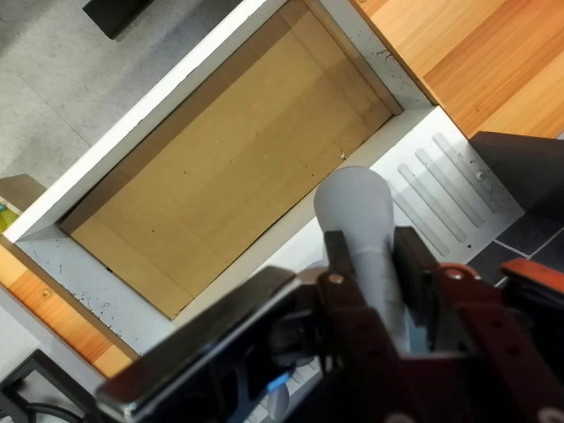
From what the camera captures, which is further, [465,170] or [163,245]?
[163,245]

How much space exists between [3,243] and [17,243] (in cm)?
1.2

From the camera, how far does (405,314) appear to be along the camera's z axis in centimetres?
15.4

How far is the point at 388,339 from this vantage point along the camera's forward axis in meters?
0.092

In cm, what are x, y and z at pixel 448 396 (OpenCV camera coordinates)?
(3.3, 3.7, 8.4)

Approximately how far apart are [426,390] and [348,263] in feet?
0.176

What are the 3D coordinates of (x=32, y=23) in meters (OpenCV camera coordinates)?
(-0.493, -0.372, 0.878)

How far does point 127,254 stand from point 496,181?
0.354m

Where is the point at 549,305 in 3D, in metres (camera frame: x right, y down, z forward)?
(0.070, 0.025, 0.110)

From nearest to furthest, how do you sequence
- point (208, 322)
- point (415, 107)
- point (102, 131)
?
point (208, 322), point (415, 107), point (102, 131)

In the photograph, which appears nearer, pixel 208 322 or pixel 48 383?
pixel 208 322

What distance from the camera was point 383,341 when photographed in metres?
0.092

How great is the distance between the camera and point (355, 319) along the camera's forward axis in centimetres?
9.9

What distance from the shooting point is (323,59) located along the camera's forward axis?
0.412m

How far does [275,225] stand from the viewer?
0.450 metres

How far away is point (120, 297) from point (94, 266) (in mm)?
40

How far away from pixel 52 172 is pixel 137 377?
3.163ft

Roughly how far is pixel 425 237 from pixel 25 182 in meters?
0.817

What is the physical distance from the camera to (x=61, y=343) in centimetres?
35.5

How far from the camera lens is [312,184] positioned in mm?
445

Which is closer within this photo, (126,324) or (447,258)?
(447,258)

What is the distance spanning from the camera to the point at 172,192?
1.423 ft

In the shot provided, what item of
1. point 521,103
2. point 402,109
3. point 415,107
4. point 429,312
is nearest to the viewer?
point 429,312
